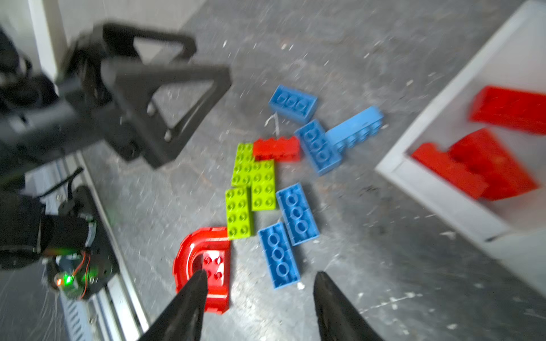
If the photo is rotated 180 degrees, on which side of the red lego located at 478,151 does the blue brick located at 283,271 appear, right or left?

right

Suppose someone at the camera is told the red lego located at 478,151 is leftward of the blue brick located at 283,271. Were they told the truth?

no

